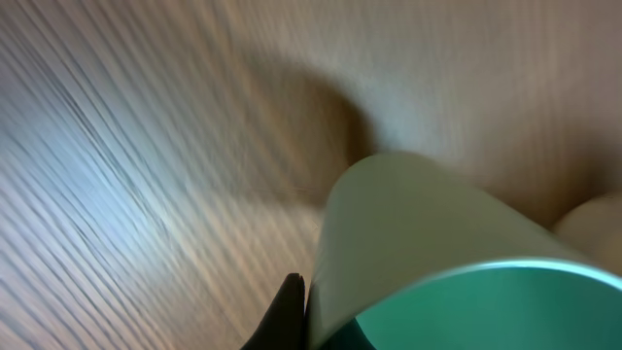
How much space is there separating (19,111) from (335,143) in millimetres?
144

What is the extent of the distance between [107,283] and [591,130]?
0.988 ft

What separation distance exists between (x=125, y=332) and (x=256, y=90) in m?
0.162

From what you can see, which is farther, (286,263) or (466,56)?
(286,263)

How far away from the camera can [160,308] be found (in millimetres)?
185

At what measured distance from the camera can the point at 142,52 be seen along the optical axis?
0.449ft

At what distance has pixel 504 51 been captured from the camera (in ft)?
0.546

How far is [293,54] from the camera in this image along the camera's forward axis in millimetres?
148

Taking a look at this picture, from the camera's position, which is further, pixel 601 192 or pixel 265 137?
pixel 601 192

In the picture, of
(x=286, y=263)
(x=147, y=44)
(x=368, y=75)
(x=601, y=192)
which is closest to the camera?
(x=147, y=44)

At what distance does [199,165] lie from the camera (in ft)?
0.521

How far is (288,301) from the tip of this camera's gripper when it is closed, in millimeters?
22

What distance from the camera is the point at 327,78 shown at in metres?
0.155

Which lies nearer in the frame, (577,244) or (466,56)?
(466,56)

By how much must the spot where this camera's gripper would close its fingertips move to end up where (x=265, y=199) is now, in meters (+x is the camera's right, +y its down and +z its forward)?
(-0.024, -0.021, 0.077)

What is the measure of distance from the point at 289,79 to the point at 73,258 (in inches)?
5.73

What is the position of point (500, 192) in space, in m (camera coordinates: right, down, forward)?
(0.119, 0.010, 0.199)

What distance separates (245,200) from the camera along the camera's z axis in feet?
0.558

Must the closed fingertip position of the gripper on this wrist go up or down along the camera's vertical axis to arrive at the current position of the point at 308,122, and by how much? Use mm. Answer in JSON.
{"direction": "up", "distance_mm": 61}

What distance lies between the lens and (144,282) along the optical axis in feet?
0.579

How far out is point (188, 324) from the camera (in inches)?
7.56

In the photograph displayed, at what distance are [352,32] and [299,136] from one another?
5.6cm

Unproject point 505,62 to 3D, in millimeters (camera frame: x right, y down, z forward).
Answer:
(104, -61, 169)

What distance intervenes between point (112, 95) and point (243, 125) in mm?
59

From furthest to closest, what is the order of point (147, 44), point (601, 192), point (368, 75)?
point (601, 192)
point (368, 75)
point (147, 44)

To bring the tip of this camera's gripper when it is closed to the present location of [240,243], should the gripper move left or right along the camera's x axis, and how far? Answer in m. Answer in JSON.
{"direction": "left", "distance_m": 0.040}

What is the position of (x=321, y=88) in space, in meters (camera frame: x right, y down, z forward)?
(0.004, -0.043, 0.156)
